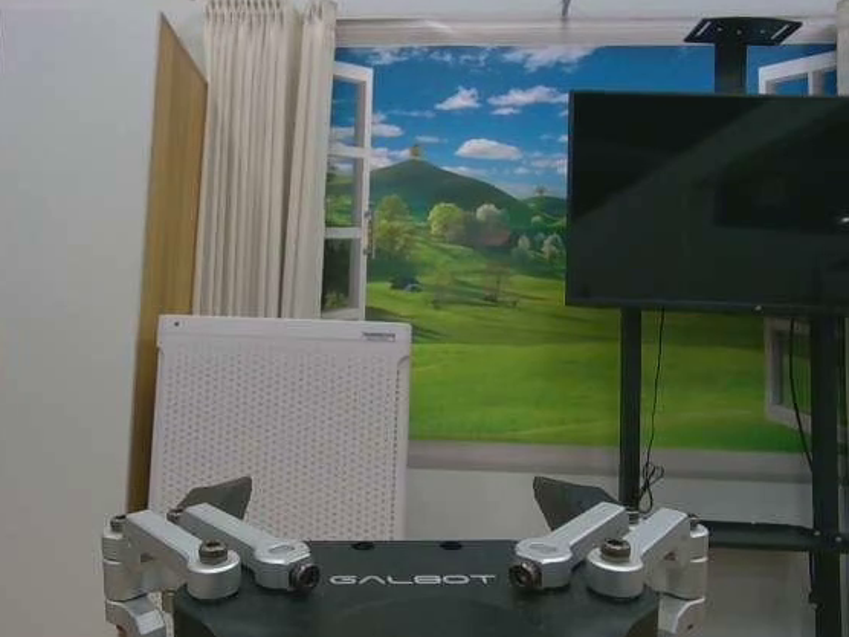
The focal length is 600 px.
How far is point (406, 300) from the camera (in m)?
1.810
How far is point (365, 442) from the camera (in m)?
1.267
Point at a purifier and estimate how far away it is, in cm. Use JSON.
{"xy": [281, 425], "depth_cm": 128.1}
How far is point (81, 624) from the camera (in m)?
1.310
